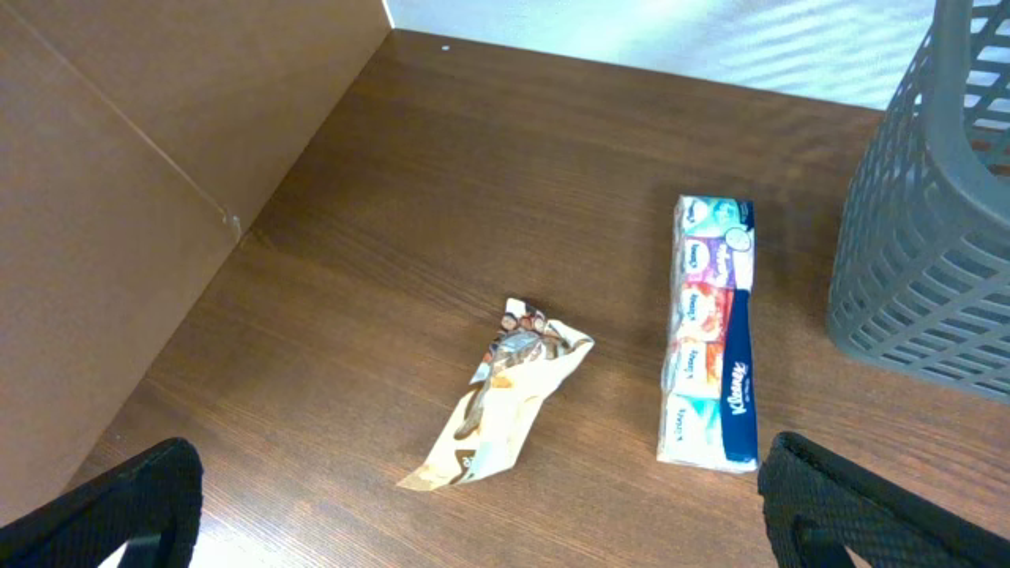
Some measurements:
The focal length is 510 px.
In this picture, how far from the camera is the small beige packet at [538, 349]?
Answer: about 48.0 cm
Judging by the image, how wide do you think the colourful tissue pack at [710, 412] is?
Answer: about 6.8 cm
Q: distance between the small beige packet at [538, 349] and the colourful tissue pack at [710, 412]?
Answer: about 15.8 cm
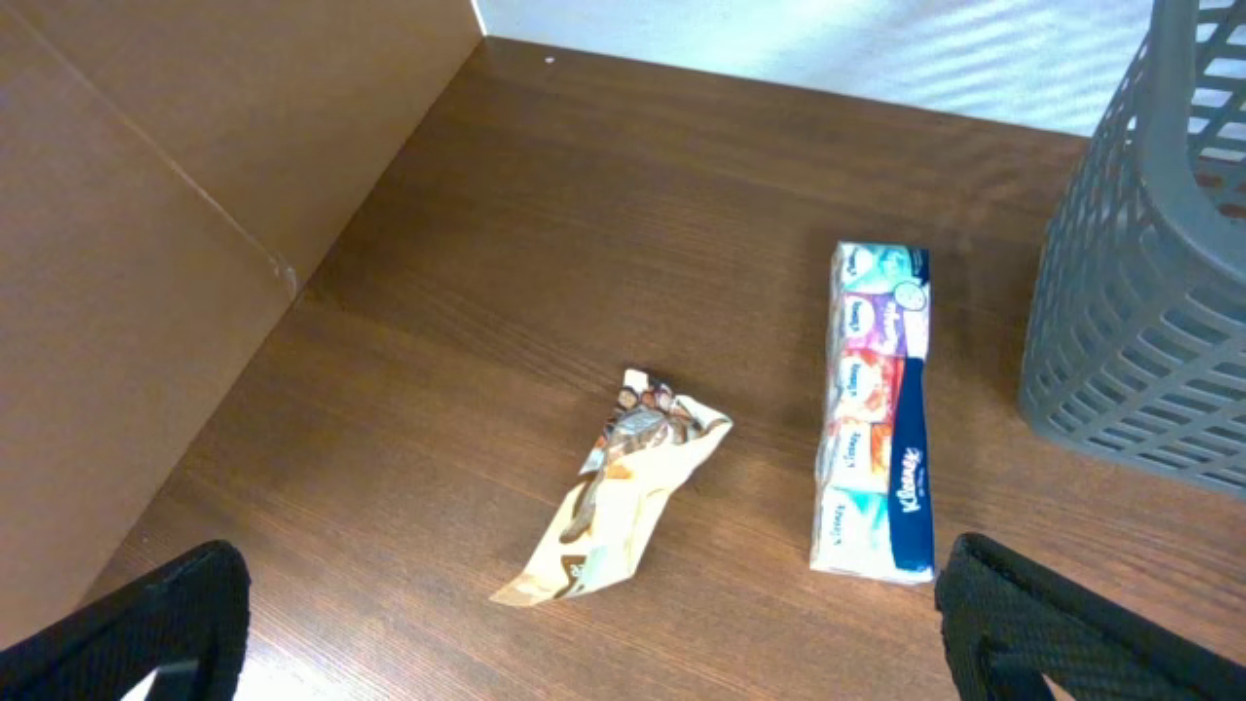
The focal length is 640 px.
In this picture, how far from the camera is the colourful tissue pack at [871, 515]?
Answer: about 43.1 cm
Q: distance between the small beige packet at [664, 431] and the colourful tissue pack at [871, 515]?
Answer: about 15.6 cm
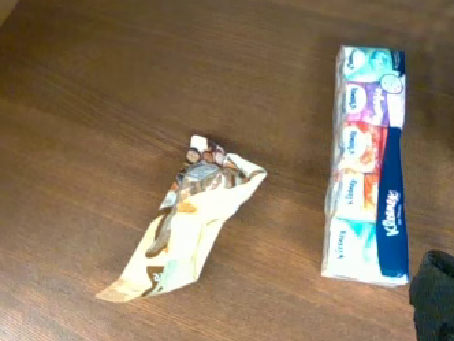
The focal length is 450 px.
In this picture, how far from the camera is the small beige packet at [219, 178]?
Answer: about 48.1 cm
Q: distance between the colourful tissue pack at [364, 237] and the small beige packet at [219, 178]?
Answer: about 15.6 cm
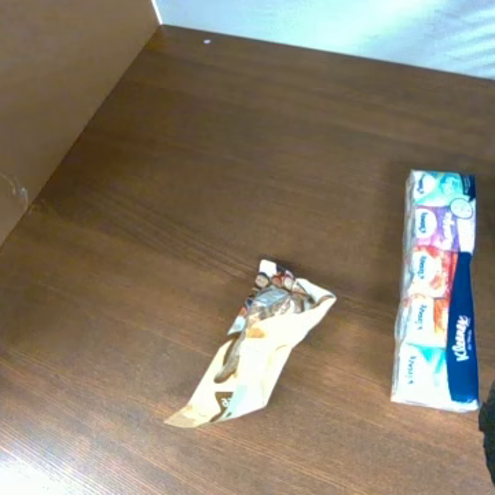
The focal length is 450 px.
In this picture, how far from the camera is the colourful tissue pack at [437, 359]?
Answer: about 43.1 cm
Q: distance between the colourful tissue pack at [437, 359] and the small beige packet at [288, 304]?
Answer: about 15.8 cm
